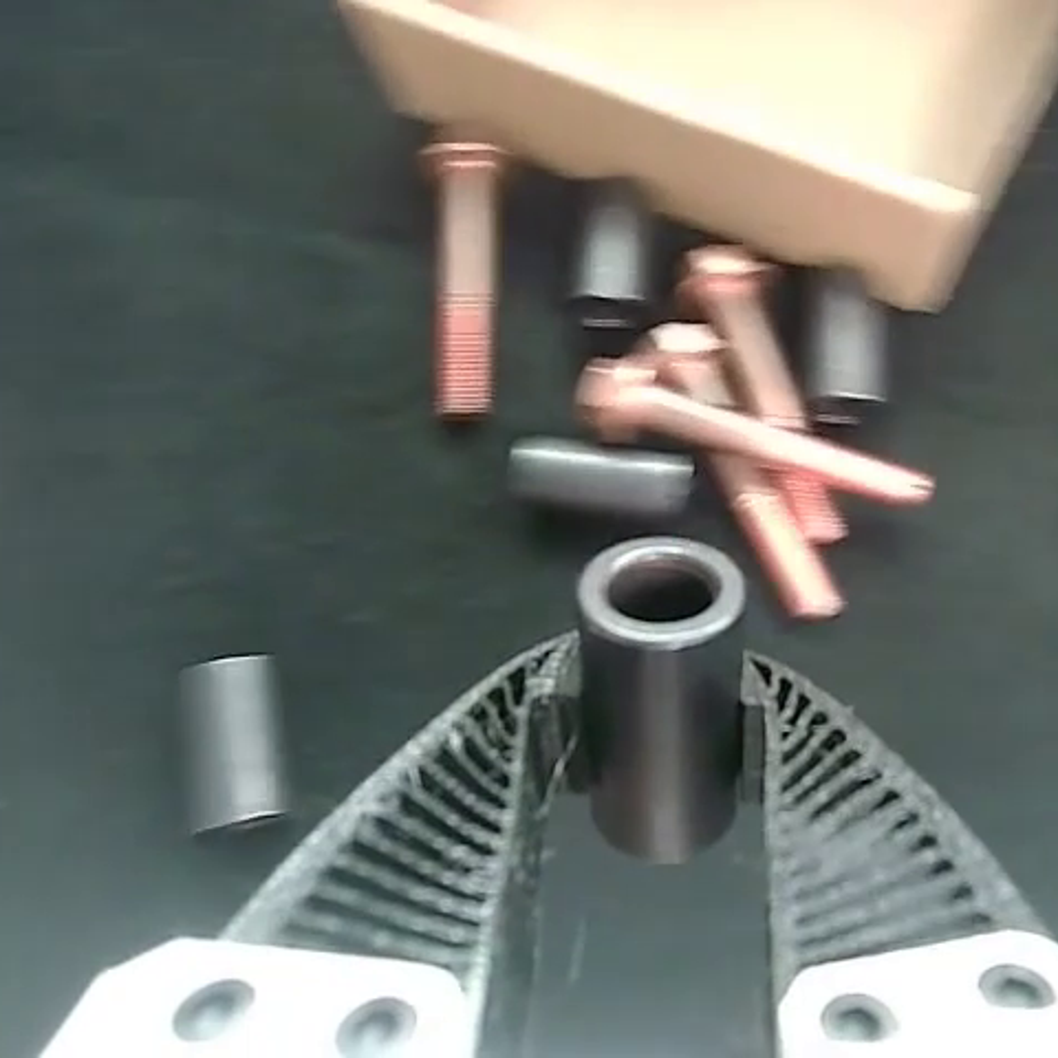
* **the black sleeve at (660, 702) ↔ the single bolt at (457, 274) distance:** 16.4 cm.
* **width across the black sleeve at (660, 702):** 1.9 cm.
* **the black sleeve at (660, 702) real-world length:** 4.2 cm.
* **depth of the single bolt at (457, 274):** 24.8 cm.
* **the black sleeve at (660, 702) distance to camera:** 11.5 cm.
